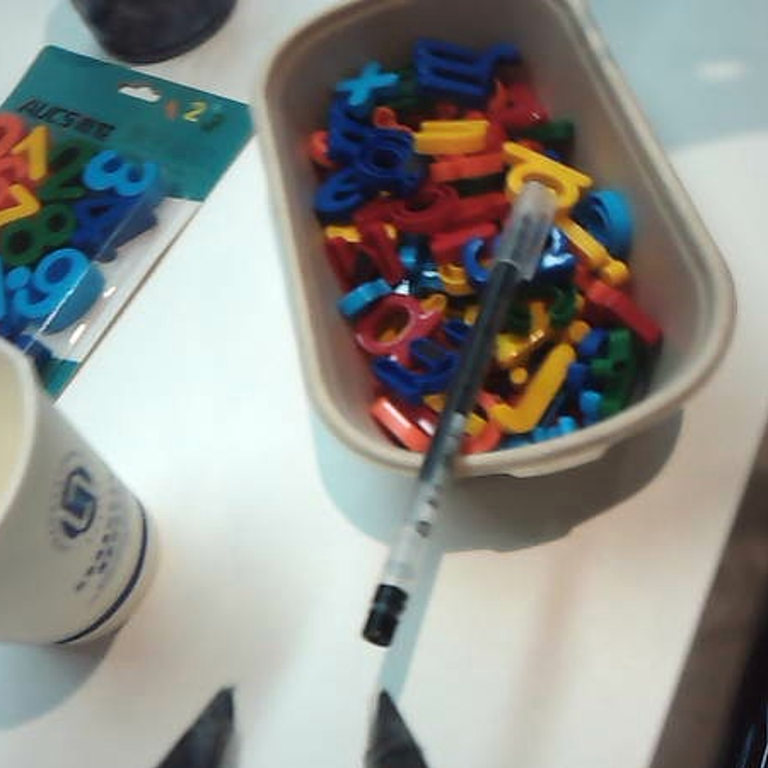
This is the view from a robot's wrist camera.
To line the hand up with the tray at x=705, y=282, how far left or right, and how far up or down (millimetres)? Return JSON. Count left and up as positive.
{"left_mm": -93, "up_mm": 11}
What distance along the pointing axis separates the jaws from the tray at x=705, y=282 (millimetres)? Return JSON.
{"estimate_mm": 130}
Does the pen at x=461, y=401 appear on the left or right relative to the tool tip? Return JSON.
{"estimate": "right"}
how far in front of the tool tip is the pen at x=461, y=401, along the approach
Answer in millimetres. Return JSON.
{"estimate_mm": 104}
